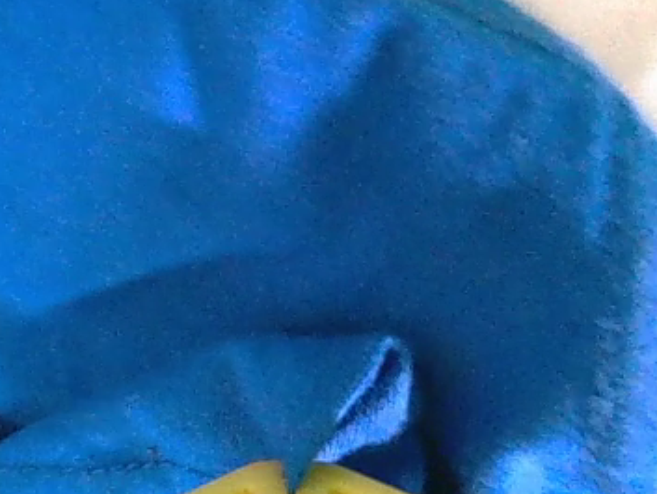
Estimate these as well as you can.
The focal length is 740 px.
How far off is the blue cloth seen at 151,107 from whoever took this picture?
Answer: 0.102 m.
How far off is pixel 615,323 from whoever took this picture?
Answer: 0.088 m.
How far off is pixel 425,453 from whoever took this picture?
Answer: 0.099 m.
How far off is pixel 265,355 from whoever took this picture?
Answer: 0.103 m.
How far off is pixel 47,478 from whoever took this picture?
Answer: 0.123 m.
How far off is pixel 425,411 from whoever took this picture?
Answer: 0.099 m.
